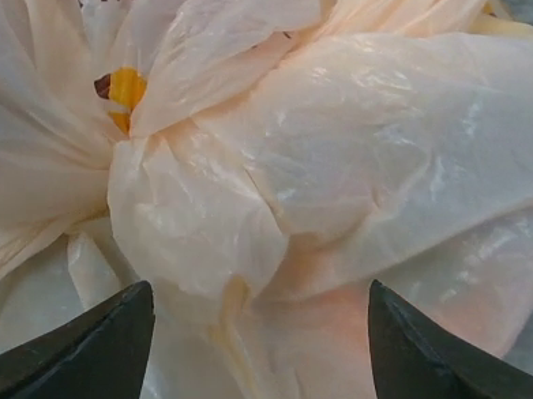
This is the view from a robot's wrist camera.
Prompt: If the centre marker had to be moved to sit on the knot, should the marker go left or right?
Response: Left.

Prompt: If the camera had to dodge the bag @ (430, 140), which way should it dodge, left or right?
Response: Left.

